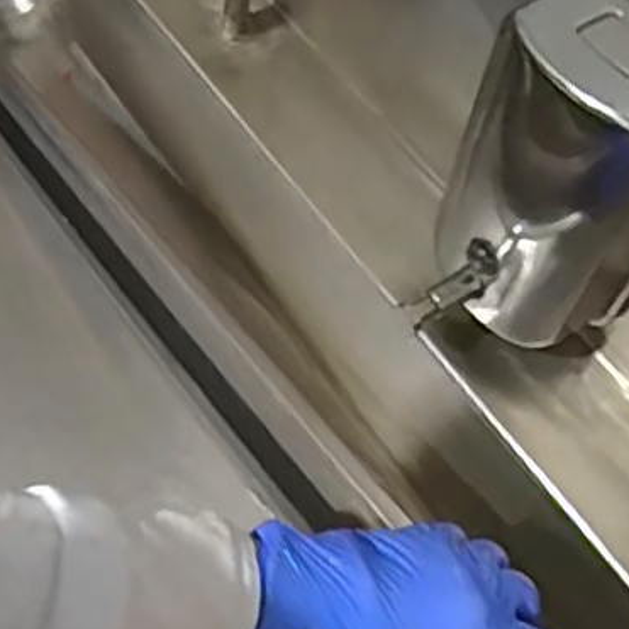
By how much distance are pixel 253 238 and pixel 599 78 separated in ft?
1.680

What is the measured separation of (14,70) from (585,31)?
69.8 centimetres

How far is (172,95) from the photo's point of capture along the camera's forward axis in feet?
3.118

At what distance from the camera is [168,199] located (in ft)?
3.376

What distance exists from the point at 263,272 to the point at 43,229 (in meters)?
0.211

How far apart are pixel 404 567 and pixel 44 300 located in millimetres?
535

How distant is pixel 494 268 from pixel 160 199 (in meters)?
0.544

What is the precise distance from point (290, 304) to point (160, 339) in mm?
125

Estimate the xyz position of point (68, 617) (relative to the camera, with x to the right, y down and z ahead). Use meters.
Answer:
(-0.099, 0.122, 0.394)

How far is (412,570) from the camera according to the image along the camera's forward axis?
0.457 metres

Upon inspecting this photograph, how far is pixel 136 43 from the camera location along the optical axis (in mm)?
963

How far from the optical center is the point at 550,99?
0.484 meters

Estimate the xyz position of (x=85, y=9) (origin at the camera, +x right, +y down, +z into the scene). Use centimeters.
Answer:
(-23.5, -31.4, 100.0)

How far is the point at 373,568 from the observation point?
45.1 cm

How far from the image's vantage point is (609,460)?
624 mm

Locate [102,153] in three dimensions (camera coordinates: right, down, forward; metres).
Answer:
(-0.224, -0.170, 1.032)

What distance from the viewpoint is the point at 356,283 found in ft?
2.742

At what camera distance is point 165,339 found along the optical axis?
92.7 centimetres
